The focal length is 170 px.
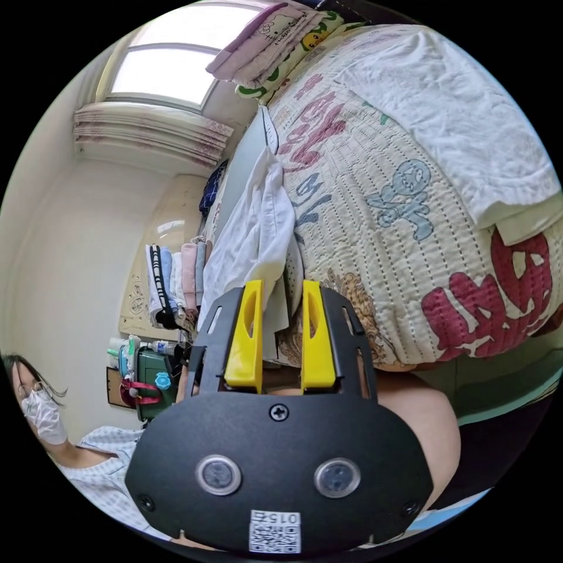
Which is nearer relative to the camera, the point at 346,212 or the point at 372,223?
the point at 372,223

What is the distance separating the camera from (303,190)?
24.0 centimetres

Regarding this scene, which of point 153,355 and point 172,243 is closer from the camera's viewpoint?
point 153,355

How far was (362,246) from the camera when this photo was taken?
0.143m

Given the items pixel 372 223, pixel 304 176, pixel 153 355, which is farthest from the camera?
pixel 153 355

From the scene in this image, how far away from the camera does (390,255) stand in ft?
0.400

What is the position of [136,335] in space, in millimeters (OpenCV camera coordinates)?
(-1296, 447, 1143)

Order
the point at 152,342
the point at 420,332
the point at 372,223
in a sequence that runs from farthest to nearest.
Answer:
the point at 152,342, the point at 372,223, the point at 420,332

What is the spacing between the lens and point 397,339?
0.114m

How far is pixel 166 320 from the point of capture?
2.162 ft

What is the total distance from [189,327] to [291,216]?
0.814 metres

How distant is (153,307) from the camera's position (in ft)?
1.888

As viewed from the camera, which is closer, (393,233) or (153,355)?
(393,233)

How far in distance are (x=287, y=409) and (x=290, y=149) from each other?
1.433 feet

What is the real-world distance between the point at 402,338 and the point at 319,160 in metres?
0.269

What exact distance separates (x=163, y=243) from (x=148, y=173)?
1261 millimetres

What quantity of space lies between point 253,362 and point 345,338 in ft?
0.146

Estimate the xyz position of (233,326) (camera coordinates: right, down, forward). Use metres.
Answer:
(-0.024, 0.020, 0.082)

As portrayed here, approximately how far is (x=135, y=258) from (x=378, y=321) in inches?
79.46

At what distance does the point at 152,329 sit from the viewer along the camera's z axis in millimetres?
1234

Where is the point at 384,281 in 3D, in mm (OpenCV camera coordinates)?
(89, -4, 124)

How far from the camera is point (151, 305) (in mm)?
589

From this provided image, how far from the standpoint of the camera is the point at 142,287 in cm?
128.4
